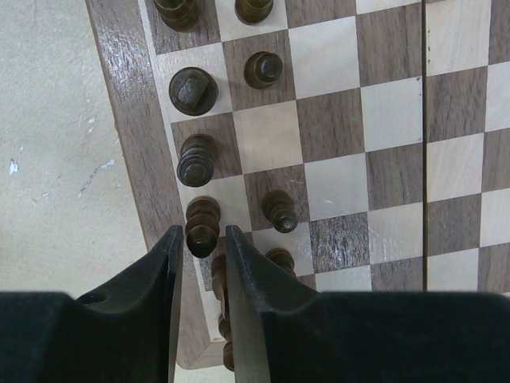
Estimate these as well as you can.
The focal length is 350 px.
Does the dark brown pawn located at (277, 205) lie left or right of the jaws? Right
What lateral offset separates the board located at (481, 31) from the gripper's fingertips (inches)? Right 4.8 in
What forward distance along the approach axis separates the fingertips from the board located at (481, 31) (inches)? Around 2.7 in
Robot, how far forward along the gripper's axis is the dark brown pawn located at (277, 205) from your fingertips (inches)? Around 0.6 in
